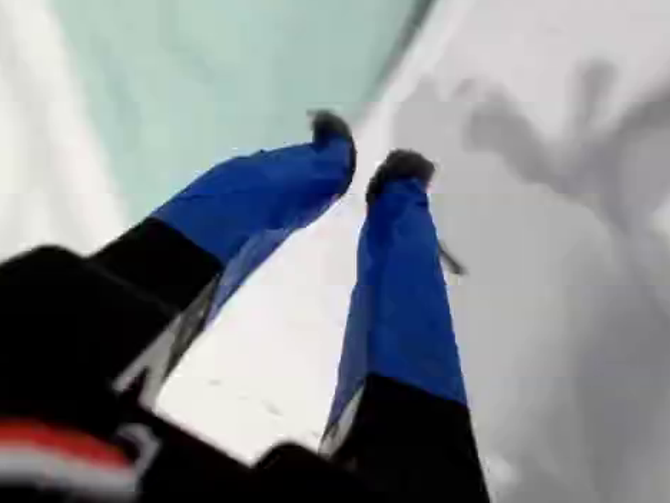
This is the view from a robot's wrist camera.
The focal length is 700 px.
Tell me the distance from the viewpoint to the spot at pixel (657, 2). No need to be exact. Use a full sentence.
The distance between the lens and the spot at pixel (657, 2) is 0.09 meters.
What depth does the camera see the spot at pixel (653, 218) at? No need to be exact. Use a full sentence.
From the viewpoint of this photo, the spot at pixel (653, 218) is 0.10 meters away.
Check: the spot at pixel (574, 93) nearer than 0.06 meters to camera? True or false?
False.
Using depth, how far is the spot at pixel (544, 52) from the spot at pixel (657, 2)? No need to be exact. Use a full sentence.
The estimated distance from the spot at pixel (657, 2) to the spot at pixel (544, 52) is 0.02 meters.
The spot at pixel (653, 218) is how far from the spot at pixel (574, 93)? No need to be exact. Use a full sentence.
Going straight from the spot at pixel (574, 93) to the spot at pixel (653, 218) covers 0.02 meters.
